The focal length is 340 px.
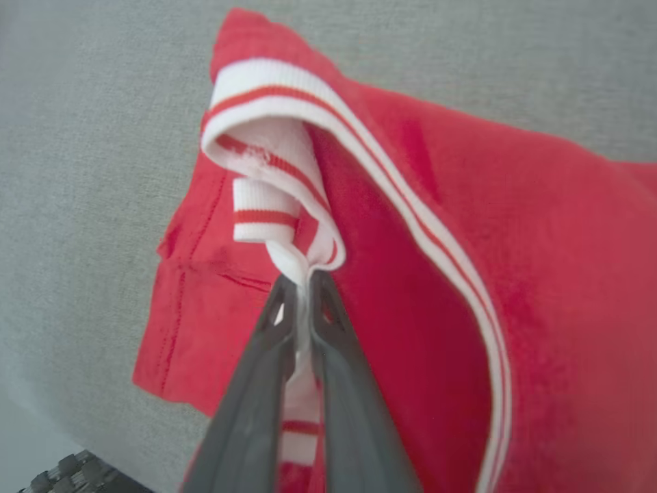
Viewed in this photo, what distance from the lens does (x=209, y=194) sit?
0.590 ft

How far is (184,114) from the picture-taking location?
206 mm

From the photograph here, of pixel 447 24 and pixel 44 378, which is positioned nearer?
pixel 447 24

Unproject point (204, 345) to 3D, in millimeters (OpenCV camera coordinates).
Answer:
(-64, 51, 167)

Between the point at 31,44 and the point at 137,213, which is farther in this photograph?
the point at 31,44

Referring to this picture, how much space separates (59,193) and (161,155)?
0.292ft

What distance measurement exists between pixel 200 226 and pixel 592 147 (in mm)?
183

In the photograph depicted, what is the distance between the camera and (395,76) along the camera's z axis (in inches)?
6.89

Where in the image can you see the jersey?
(493, 274)

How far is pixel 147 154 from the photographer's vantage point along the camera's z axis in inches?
8.14

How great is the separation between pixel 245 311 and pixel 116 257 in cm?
9.7

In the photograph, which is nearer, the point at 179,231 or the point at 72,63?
the point at 179,231

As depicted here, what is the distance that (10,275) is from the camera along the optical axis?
0.23m

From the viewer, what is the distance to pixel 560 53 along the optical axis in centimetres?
15.8

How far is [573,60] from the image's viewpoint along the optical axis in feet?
0.51

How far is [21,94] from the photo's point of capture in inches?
10.65

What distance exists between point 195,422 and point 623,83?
10.03 inches

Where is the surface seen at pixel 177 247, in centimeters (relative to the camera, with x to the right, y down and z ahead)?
(-8.2, 0.0, 17.9)
